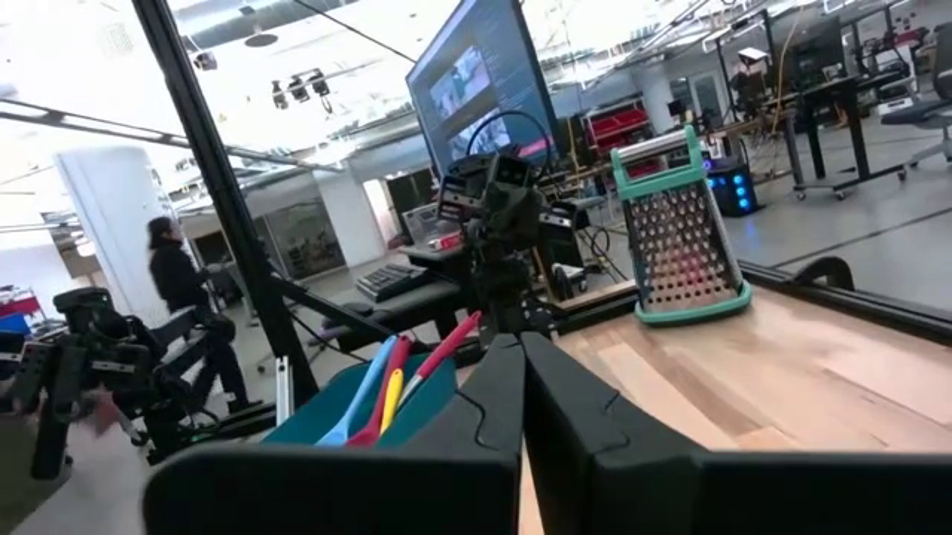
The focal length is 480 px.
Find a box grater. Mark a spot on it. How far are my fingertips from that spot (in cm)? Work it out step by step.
Where the fingertips would meet: at (522, 351), depth ≈ 10.9 cm
Box grater: at (692, 284), depth ≈ 64.9 cm
Forward = object depth - fingertip depth = 64.9 - 10.9 = 54.0 cm
Right of the fingertips ≈ 28.2 cm
Down from the fingertips ≈ 0.2 cm
Straight-line distance = √(forward² + right² + down²) = √(54.0² + 28.2² + 0.2²) = 60.9 cm
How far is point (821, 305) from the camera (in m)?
0.588
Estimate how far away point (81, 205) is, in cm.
366.9
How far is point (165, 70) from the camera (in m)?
0.692
